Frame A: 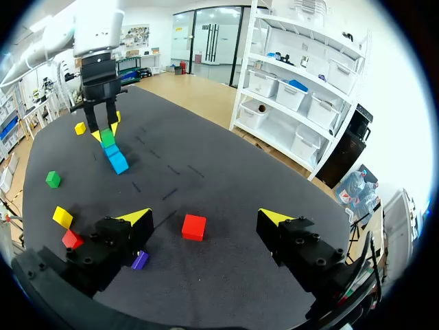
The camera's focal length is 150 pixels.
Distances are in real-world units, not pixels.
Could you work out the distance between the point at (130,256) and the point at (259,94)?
1475 millimeters
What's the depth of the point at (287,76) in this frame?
1267 millimeters
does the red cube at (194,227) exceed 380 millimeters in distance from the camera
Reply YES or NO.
NO
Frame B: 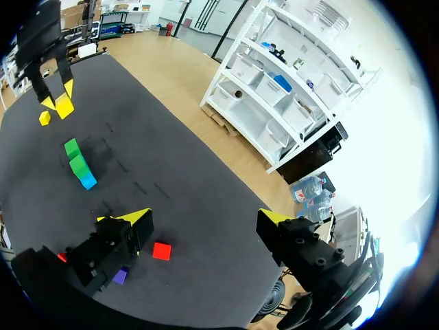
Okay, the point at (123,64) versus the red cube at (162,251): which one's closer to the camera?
The red cube at (162,251)
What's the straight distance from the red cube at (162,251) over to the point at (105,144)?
273 millimeters
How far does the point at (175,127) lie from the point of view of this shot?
400 millimeters
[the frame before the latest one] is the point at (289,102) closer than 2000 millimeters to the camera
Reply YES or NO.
YES
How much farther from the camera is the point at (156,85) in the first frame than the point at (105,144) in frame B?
2332 millimeters
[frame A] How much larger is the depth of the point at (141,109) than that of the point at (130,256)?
417 millimeters
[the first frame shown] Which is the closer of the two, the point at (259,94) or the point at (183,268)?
The point at (183,268)
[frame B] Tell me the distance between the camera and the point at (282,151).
1567 millimeters
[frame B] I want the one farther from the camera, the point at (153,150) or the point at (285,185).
The point at (285,185)
